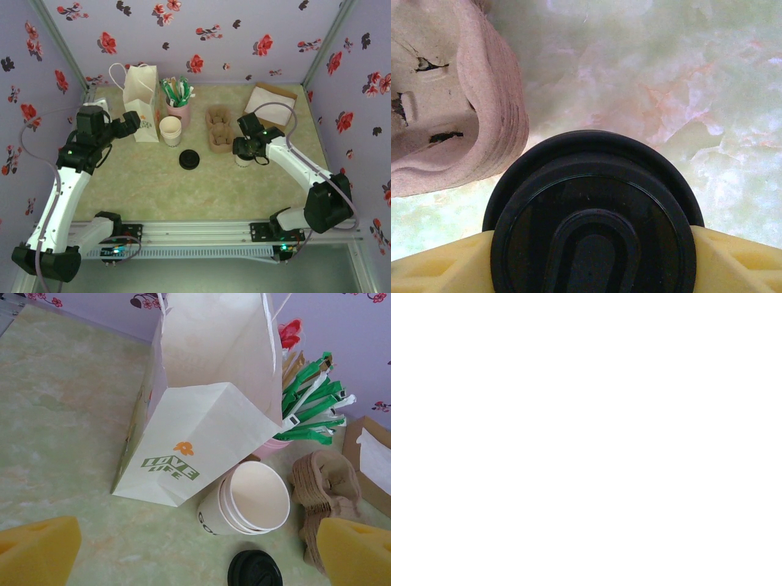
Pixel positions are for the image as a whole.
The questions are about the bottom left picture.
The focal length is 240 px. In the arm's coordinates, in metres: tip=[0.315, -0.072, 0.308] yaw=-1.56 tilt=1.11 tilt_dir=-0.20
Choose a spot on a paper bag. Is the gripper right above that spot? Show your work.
Paper bag: pixel (207, 403)
Where the gripper would land: (117, 564)
Error right in the image ~ 0.028 m
Error up in the image ~ 0.106 m
Image right, in the arm's axes = (cos(yaw), sin(yaw)) = (cos(-1.56), sin(-1.56)) = (0.011, -1.000)
Image up, in the arm's axes = (-sin(yaw), cos(yaw)) = (1.000, 0.011)
Move = error right * image right + error up * image up = 0.028 * (0.011, -1.000) + 0.106 * (1.000, 0.011) = (0.106, -0.027) m
Goal = tip + move = (0.315, -0.072) + (0.106, -0.027) = (0.421, -0.099) m
Length of the move = sqrt(0.106**2 + (-0.027)**2) = 0.109 m
Lined up (within 0.02 m)? 0.109 >= 0.02, so no
